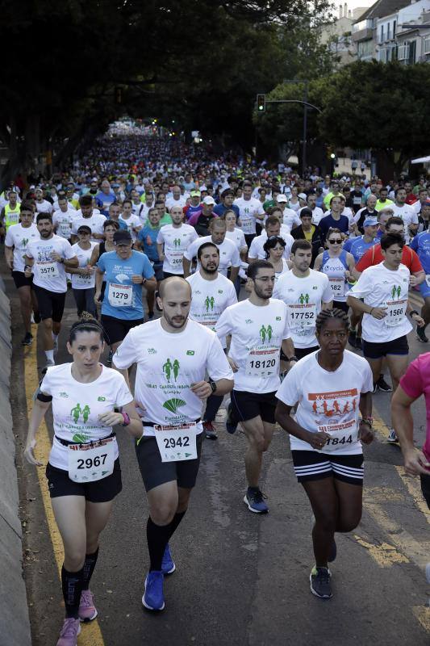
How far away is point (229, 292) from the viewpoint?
28.4 ft

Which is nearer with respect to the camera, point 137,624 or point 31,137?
point 137,624

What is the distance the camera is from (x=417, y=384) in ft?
15.7

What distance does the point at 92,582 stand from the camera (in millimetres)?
5629

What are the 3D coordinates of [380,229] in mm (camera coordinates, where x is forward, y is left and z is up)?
(12117, -2269, 1278)

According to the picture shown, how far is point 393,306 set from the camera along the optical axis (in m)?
8.23

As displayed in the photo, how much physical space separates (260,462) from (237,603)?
156 centimetres

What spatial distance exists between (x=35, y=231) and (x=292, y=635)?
8.81 m

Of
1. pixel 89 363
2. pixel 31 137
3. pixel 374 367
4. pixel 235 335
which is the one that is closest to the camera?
pixel 89 363

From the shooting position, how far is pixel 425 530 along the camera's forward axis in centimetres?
638

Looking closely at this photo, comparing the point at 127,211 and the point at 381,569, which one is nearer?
the point at 381,569

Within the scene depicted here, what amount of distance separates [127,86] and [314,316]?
5079 centimetres

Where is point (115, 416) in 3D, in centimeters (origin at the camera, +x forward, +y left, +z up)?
(486, 55, -51)

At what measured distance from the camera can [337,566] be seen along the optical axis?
5816 mm

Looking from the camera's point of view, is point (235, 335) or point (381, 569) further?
point (235, 335)

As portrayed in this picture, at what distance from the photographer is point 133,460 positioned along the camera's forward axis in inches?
312

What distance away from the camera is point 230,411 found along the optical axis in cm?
696

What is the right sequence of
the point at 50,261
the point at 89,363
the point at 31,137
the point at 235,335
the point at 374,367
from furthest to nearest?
1. the point at 31,137
2. the point at 50,261
3. the point at 374,367
4. the point at 235,335
5. the point at 89,363

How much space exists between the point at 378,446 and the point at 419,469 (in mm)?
3691

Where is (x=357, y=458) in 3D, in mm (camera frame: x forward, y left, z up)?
(5422, -877, -830)

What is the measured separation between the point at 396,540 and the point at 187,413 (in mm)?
1875

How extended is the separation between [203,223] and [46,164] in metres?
41.7

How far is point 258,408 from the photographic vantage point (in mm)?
6805
